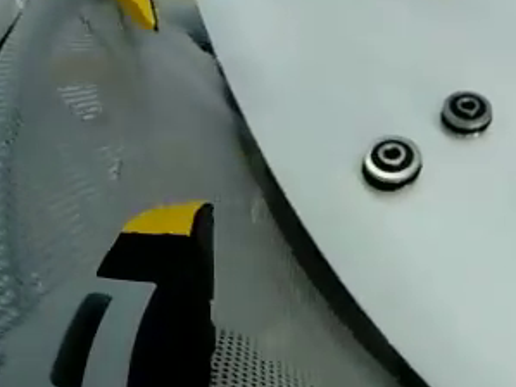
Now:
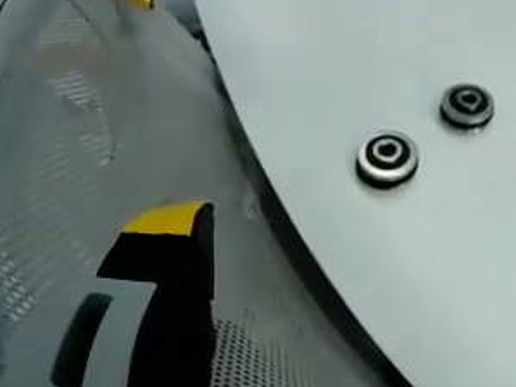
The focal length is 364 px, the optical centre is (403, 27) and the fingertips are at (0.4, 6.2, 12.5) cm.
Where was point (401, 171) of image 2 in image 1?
[405, 173]
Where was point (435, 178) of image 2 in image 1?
[437, 181]
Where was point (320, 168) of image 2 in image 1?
[327, 173]
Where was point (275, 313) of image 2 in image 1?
[288, 314]
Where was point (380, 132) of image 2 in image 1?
[384, 137]
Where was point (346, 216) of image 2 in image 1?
[352, 218]
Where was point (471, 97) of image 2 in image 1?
[470, 104]
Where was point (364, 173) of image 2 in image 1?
[370, 176]
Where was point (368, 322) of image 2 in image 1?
[379, 318]
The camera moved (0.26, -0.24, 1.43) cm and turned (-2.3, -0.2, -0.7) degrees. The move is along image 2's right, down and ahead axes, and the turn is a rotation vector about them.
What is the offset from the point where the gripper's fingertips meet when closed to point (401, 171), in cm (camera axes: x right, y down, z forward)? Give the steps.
Same point in image 1: (405, 173)
Lens distortion: too large to triangulate
Estimated depth ~ 23.2 cm
Right of the camera ~ -0.2 cm
Down from the camera ~ 9.7 cm
From the fingertips = (right, down, depth) - fingertips = (-0.2, 9.7, 23.2) - (0.4, 6.2, 12.5) = (-0.6, 3.5, 10.7) cm
Between the fingers? no
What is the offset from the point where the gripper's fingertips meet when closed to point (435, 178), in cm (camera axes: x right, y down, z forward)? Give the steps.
Same point in image 1: (437, 181)
Lens distortion: too large to triangulate
Estimated depth ~ 24.6 cm
Right of the camera ~ 2.3 cm
Down from the camera ~ 10.9 cm
From the fingertips = (right, down, depth) - fingertips = (2.3, 10.9, 24.6) - (0.4, 6.2, 12.5) = (1.9, 4.7, 12.1) cm
Between the fingers? no
